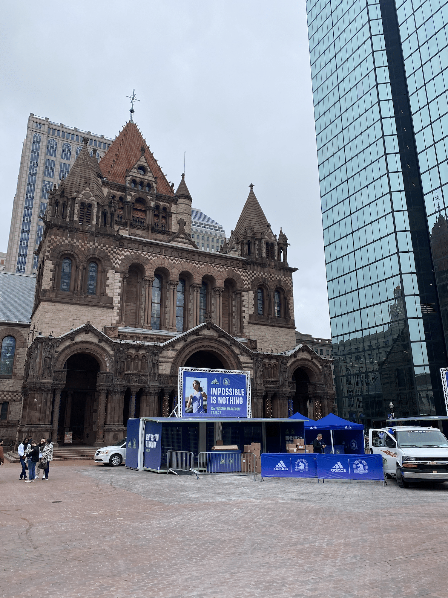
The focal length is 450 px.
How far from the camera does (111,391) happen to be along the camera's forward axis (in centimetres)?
3103

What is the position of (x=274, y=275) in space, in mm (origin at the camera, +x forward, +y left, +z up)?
(43469, -4851, 2289)

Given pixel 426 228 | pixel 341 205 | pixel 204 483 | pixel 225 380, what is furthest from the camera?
pixel 341 205

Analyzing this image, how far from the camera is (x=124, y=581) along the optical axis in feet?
20.9

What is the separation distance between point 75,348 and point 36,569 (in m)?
25.1

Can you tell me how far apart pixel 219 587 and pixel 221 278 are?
3511 cm

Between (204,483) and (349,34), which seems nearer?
(204,483)

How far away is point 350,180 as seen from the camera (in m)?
55.6

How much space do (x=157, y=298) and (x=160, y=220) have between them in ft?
46.9

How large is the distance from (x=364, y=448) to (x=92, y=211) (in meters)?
27.0

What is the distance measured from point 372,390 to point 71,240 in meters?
34.3

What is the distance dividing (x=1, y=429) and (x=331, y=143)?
51088 millimetres

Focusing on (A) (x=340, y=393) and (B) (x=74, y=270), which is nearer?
(B) (x=74, y=270)

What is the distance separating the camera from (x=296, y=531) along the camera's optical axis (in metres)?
9.30

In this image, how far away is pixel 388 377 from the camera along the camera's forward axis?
46.9m

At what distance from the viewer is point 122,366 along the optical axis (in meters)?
31.7

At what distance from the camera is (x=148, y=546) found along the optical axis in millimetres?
8219

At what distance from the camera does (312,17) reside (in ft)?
219

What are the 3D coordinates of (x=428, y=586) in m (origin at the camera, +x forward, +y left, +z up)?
(6.16, -2.79, -3.92)

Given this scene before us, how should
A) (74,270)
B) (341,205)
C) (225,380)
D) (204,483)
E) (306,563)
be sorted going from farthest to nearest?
(341,205), (74,270), (225,380), (204,483), (306,563)

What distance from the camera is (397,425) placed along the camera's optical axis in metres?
37.4

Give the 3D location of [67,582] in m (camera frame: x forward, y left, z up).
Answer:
(6.30, 2.18, -3.96)
